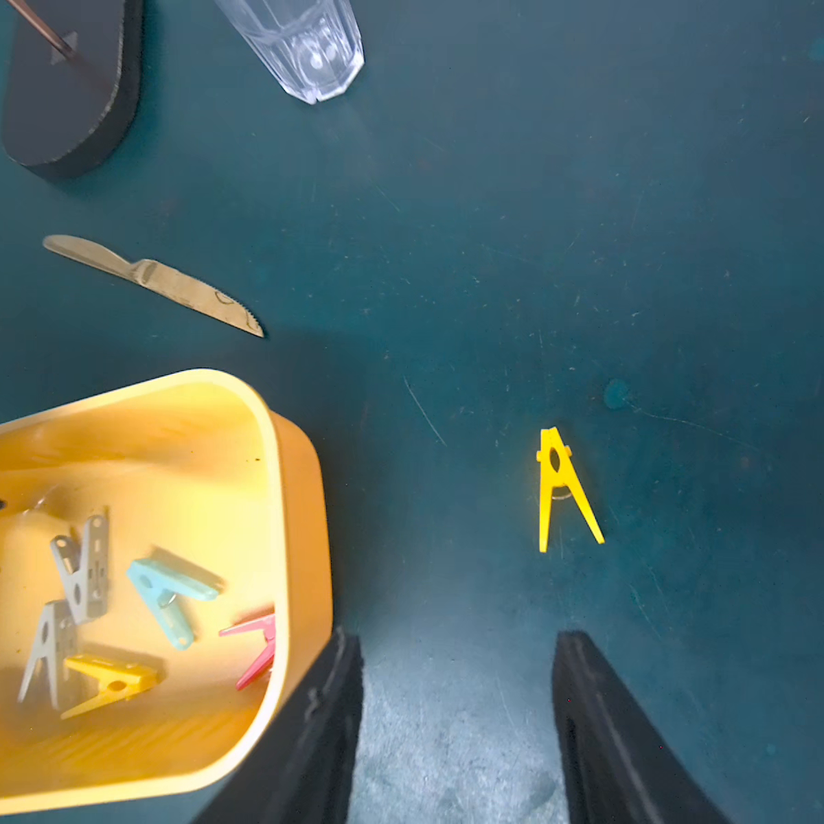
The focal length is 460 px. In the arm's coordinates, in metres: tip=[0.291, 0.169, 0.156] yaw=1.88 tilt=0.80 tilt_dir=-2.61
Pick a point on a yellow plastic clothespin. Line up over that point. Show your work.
Yellow plastic clothespin: pixel (560, 494)
Going straight down, the gripper lands at: (515, 609)
Offset right in the image ≈ 0.025 m
Offset up in the image ≈ 0.052 m
Image right, in the arm's axes = (cos(yaw), sin(yaw)) = (cos(1.88), sin(1.88)) = (-0.304, 0.953)
Image up, in the arm's axes = (-sin(yaw), cos(yaw)) = (-0.953, -0.304)
Move = offset right × image right + offset up × image up = 0.025 × (-0.304, 0.953) + 0.052 × (-0.953, -0.304) = (-0.057, 0.008) m
Goal = tip + move = (0.291, 0.169) + (-0.057, 0.008) = (0.234, 0.177) m
Length of the move = √((-0.057)² + 0.008²) = 0.058 m
Lined up already (within 0.02 m)? 0.058 ≥ 0.02, so no
